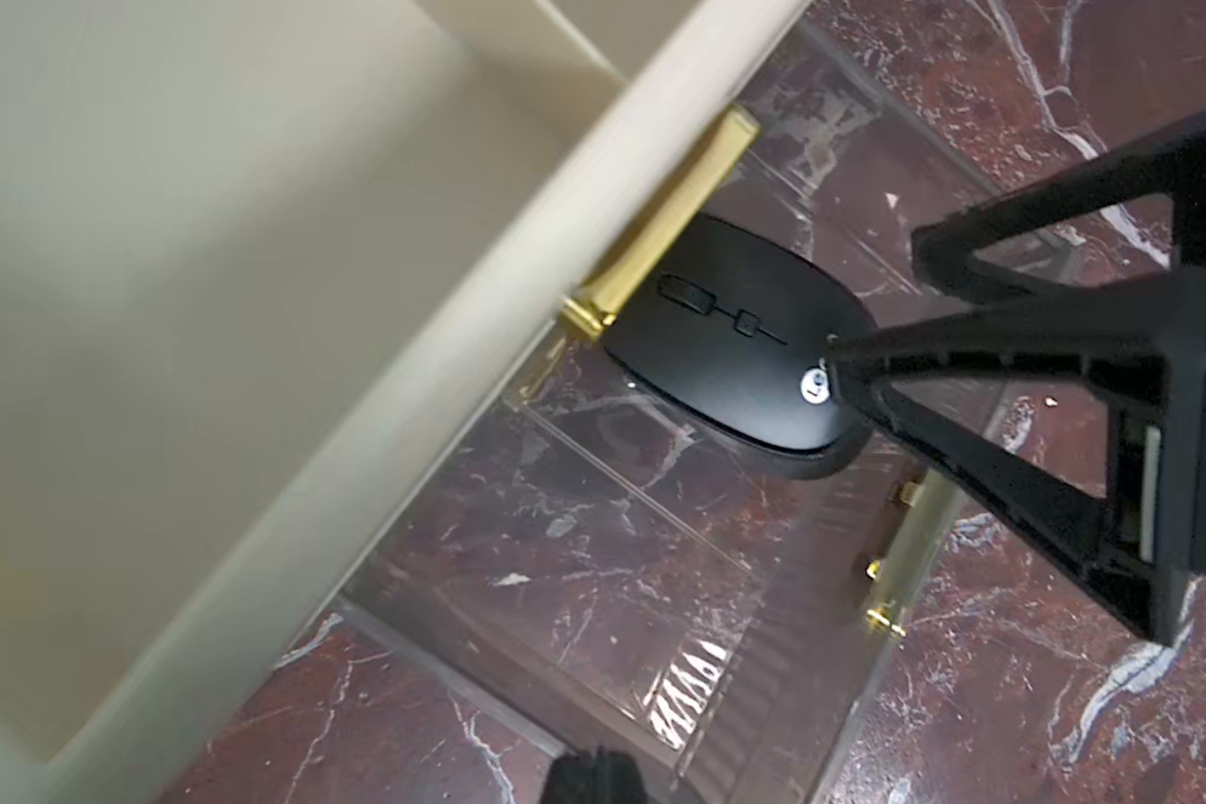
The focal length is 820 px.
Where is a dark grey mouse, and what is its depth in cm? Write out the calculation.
Pixel: (724, 330)
Opposite edges: (710, 423), (816, 267)
Size in the image = sqrt((816 - 710)^2 + (423 - 267)^2) = 189 px
Real size ≈ 5.6 cm
Distance = focal length * real size / size in the image = 820 * 5.6 / 189 = 24.3 cm
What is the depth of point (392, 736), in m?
0.311
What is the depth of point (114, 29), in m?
0.104
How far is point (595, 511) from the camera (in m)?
0.340
